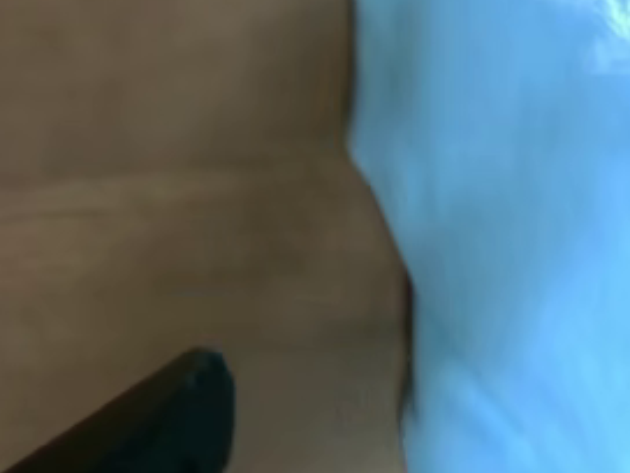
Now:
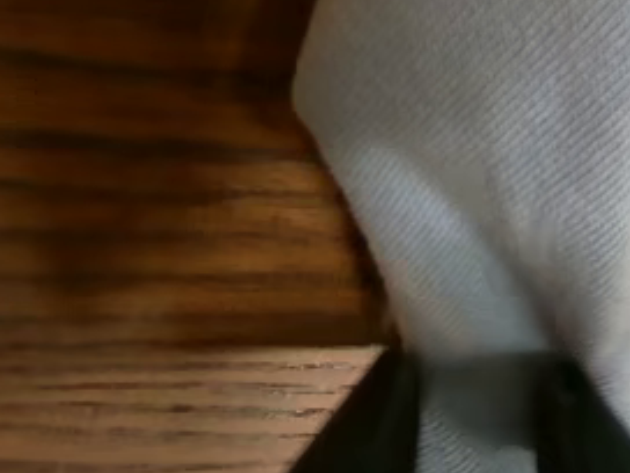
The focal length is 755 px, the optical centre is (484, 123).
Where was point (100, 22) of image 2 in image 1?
[302, 143]
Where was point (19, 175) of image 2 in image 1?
[287, 193]
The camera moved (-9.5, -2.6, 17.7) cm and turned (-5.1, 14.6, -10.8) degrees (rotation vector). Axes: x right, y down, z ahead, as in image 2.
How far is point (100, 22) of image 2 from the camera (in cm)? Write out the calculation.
In image 1: (302, 143)
Lens distortion: small
Corrected for the turn = (302, 143) rotated by (5.1, -14.6, 10.8) degrees = (86, 17)
Disparity in x = 86 - 100 = -14 px
Pixels from centre = 86 - 484 = -398 px
Depth = (focal length * move right - pixels from centre * move ahead) / disparity = (755 * (-9.5) - (-398) * 17.7) / (-14) = (-7172.5 - (-7044.6)) / (-14) = -127.9 / (-14) = 9.1 cm
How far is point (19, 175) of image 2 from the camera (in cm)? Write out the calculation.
In image 1: (287, 193)
Lens distortion: small
Corrected for the turn = (287, 193) rotated by (5.1, -14.6, 10.8) degrees = (59, 68)
Disparity in y = 68 - 175 = -107 px
Pixels from centre = 68 - 123 = -55 px
Depth = (focal length * move down - pixels from centre * move ahead) / disparity = (755 * (-2.6) - (-55) * 17.7) / (-107) = (-1963 - (-973.5)) / (-107) = -989.5 / (-107) = 9.2 cm
